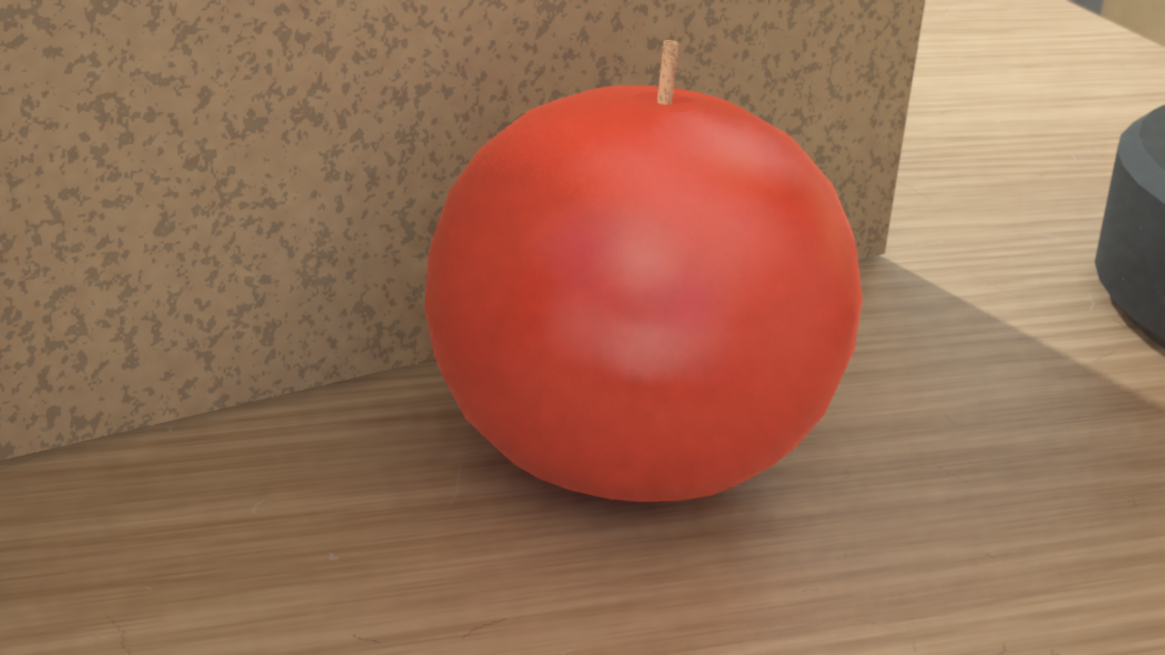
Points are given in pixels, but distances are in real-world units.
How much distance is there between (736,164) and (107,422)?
0.387ft

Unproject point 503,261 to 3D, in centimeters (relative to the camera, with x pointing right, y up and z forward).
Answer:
(-1.2, 1.0, 34.6)

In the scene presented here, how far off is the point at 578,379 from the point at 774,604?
0.05m

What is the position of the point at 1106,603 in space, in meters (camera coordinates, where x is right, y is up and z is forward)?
(0.086, -0.045, 0.361)

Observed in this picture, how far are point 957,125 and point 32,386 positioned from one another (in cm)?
30.7

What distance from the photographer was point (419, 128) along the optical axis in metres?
0.40

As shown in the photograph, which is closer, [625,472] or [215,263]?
[625,472]

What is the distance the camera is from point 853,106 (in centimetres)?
47.3

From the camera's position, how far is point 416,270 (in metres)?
0.41

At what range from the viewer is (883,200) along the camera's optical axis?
49.1 centimetres

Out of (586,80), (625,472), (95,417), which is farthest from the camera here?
(586,80)

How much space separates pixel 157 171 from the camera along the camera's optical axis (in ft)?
1.20

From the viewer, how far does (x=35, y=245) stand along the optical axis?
35.7cm

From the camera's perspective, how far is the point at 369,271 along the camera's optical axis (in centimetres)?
40.4

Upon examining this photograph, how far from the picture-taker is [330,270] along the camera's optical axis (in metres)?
0.40

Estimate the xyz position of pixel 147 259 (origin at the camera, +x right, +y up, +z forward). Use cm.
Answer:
(-7.3, 1.1, 37.2)

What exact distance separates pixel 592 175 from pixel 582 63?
7.8 cm

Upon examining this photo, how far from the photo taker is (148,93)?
36.0 cm

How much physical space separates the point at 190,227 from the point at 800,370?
0.351 feet

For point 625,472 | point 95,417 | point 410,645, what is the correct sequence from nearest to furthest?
point 410,645, point 625,472, point 95,417

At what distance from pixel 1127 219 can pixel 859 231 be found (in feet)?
0.19

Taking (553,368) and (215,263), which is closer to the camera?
(553,368)

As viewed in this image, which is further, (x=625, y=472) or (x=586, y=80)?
(x=586, y=80)
